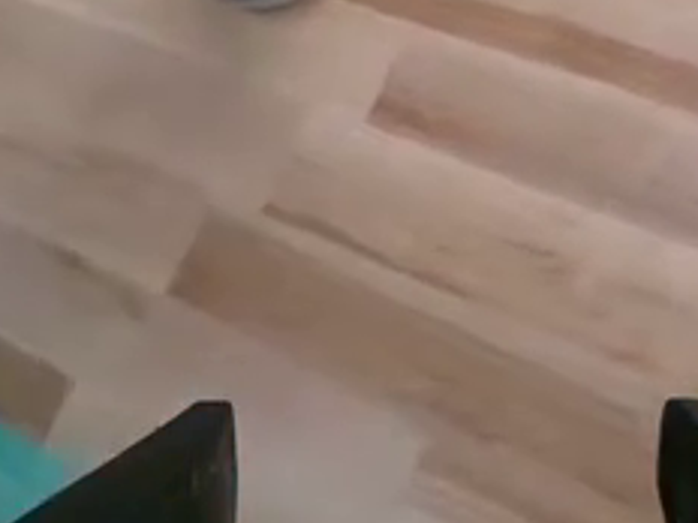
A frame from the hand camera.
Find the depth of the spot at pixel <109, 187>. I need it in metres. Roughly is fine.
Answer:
0.39
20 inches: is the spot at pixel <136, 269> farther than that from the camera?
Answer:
no
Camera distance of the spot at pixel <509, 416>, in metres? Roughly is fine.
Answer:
0.33
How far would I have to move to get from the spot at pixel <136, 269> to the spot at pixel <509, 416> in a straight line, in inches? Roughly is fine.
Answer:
6
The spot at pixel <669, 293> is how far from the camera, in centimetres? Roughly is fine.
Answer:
32
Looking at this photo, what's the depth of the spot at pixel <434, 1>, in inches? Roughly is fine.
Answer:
15
